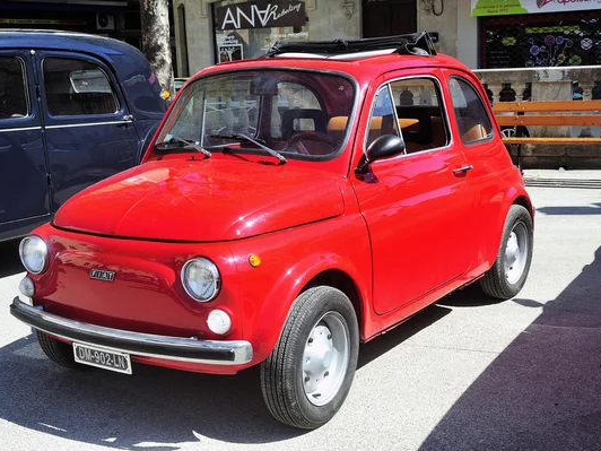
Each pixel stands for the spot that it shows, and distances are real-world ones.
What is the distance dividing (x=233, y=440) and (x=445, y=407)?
3.82ft

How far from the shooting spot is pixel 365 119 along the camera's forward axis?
185 inches

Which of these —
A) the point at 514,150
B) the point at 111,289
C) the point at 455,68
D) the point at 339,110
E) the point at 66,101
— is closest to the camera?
the point at 111,289

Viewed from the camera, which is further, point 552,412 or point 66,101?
point 66,101

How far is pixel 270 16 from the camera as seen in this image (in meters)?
22.6

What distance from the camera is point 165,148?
17.1ft

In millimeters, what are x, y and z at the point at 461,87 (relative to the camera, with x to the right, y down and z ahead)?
(1146, -981, 5786)

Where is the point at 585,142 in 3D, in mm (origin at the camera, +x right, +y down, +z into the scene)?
(4045, -1169, 11533)

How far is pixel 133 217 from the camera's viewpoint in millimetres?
4067

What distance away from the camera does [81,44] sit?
8007mm

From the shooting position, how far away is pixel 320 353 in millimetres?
4133

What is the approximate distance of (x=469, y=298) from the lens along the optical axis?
6377 millimetres

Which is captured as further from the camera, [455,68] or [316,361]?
[455,68]

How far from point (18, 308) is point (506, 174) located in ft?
11.6

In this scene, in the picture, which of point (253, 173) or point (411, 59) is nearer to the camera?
point (253, 173)

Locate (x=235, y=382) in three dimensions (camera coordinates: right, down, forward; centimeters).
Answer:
(-38, 93, 478)

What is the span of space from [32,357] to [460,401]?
277 cm

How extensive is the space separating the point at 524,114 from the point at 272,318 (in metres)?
9.31

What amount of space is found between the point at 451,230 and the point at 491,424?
1448 millimetres

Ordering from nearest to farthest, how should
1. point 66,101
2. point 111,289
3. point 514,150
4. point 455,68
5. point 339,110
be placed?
point 111,289, point 339,110, point 455,68, point 66,101, point 514,150

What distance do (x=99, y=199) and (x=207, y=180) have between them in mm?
589

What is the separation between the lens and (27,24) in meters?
22.3

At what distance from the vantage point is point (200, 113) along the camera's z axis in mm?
5189
